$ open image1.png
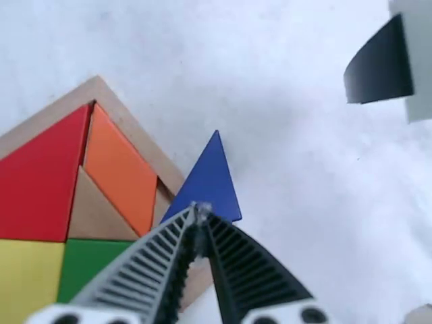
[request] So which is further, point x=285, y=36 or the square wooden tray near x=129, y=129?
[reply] point x=285, y=36
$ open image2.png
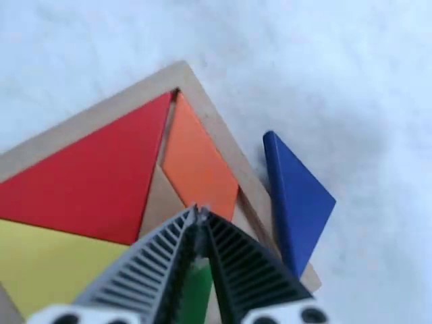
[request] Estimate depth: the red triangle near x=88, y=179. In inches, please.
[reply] 4.9
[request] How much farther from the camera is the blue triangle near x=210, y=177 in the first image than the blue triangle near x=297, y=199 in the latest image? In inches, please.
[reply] 0.9
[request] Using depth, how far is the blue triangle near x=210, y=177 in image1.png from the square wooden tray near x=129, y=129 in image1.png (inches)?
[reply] 1.8
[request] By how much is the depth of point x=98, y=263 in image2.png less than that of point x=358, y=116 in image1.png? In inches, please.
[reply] 2.2
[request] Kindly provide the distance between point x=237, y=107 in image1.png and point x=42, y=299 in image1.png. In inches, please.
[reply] 5.0
